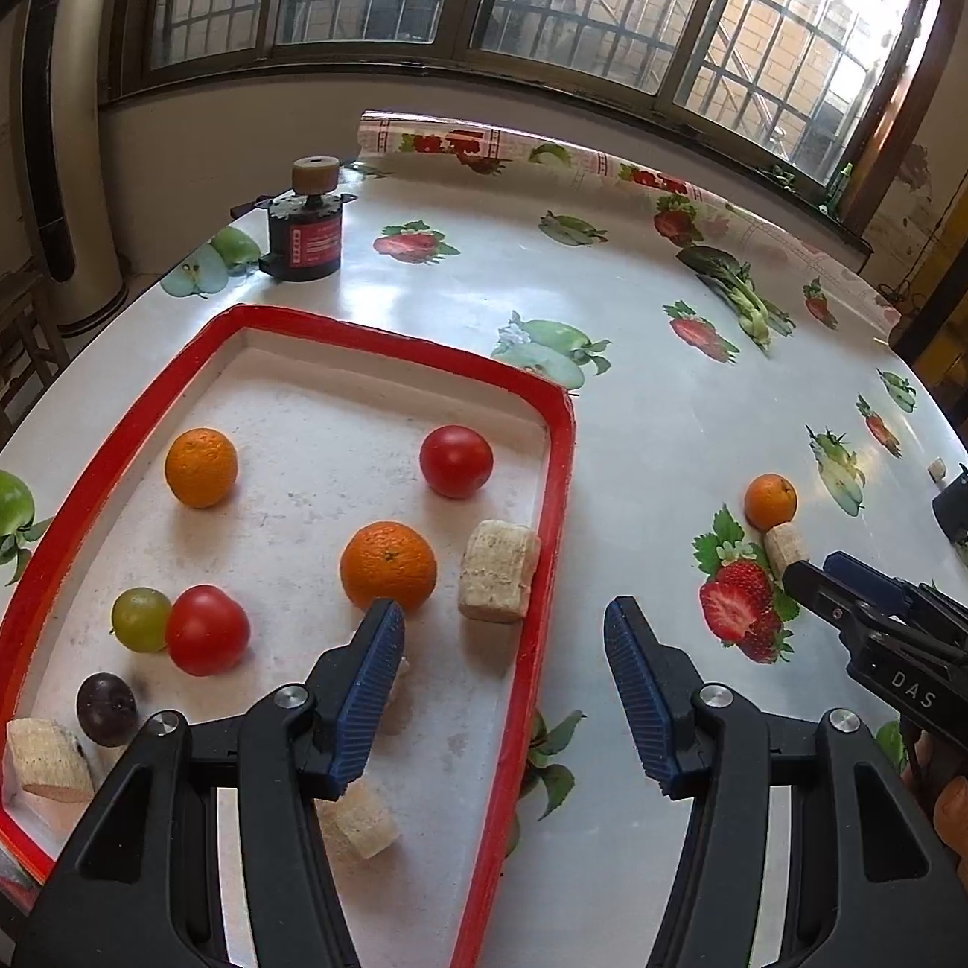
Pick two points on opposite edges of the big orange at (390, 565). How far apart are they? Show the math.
Physical size ≈ 3.5 cm
Edge pixels: (339, 563), (436, 568)
Size in the image = √((436 - 339)² + (568 - 563)²) = 97 px
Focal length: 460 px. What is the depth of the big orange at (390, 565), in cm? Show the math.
Depth = focal length × physical size / size in the image = 460 × 3.5 / 97 = 16.6 cm
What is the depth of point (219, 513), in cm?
17.9
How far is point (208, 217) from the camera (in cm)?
123.0
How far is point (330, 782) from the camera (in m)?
0.06
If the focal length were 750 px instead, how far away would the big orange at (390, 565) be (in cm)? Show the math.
Depth = focal length × physical size / size in the image = 750 × 3.5 / 97 = 27.1 cm
